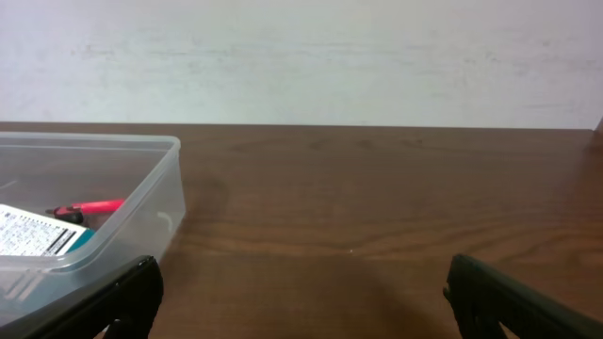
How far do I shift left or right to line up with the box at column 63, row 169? 11.5 inches to the left, approximately.
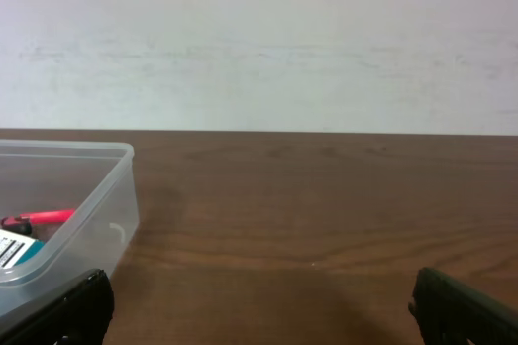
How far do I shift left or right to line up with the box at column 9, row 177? 11.5 inches to the left, approximately.
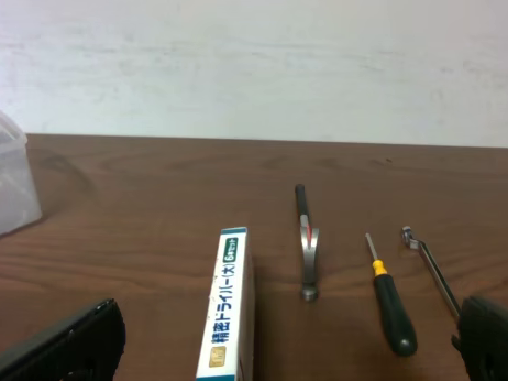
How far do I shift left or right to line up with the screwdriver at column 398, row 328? 3.4 inches to the right, approximately.
